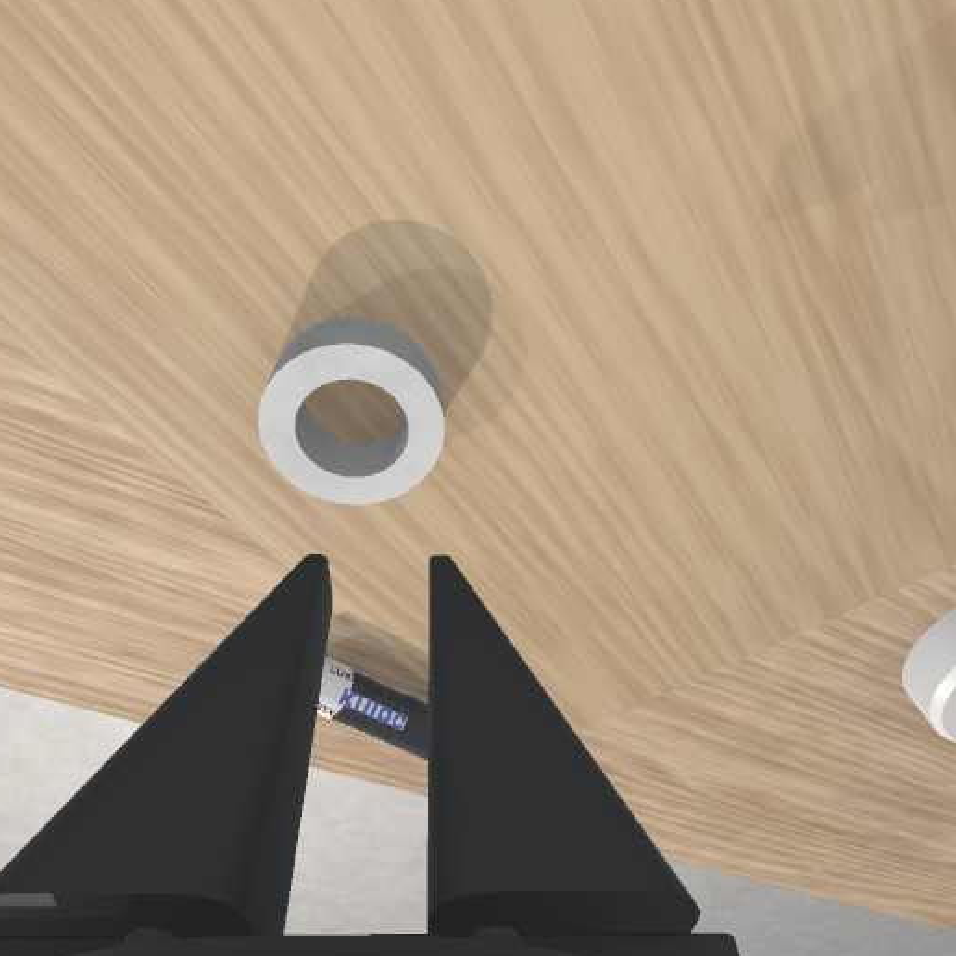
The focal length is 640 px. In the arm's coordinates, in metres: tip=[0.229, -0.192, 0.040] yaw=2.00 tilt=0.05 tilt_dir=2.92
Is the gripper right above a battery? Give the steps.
Battery: pixel (373, 708)
Going straight down, the gripper lands at: (389, 402)
Error right in the picture ≈ -0.010 m
Error up in the picture ≈ -0.127 m
Picture right, in the arm's axes = (cos(yaw), sin(yaw)) = (cos(2.00), sin(2.00)) = (-0.416, 0.909)
Picture up, in the arm's axes = (-sin(yaw), cos(yaw)) = (-0.909, -0.416)
Move = error right · picture right + error up · picture up = -0.010 · (-0.416, 0.909) + (-0.127) · (-0.909, -0.416) = (0.120, 0.044) m
Target = tip + move = (0.229, -0.192) + (0.120, 0.044) = (0.349, -0.148) m
Distance to move = √(0.120² + 0.044²) = 0.128 m
Lined up (within 0.02 m)? 0.128 ≥ 0.02, so no
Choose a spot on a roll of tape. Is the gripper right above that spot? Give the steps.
Roll of tape: pixel (332, 456)
Going straight down, the gripper lands at: (389, 402)
Error right in the picture ≈ -0.018 m
Error up in the picture ≈ -0.013 m
Picture right, in the arm's axes = (cos(yaw), sin(yaw)) = (cos(2.00), sin(2.00)) = (-0.416, 0.909)
Picture up, in the arm's axes = (-sin(yaw), cos(yaw)) = (-0.909, -0.416)
Move = error right · picture right + error up · picture up = -0.018 · (-0.416, 0.909) + (-0.013) · (-0.909, -0.416) = (0.019, -0.011) m
Target = tip + move = (0.229, -0.192) + (0.019, -0.011) = (0.248, -0.203) m
Distance to move = √(0.019² + (-0.011)²) = 0.022 m
Lined up (within 0.02 m)? 0.022 ≥ 0.02, so no
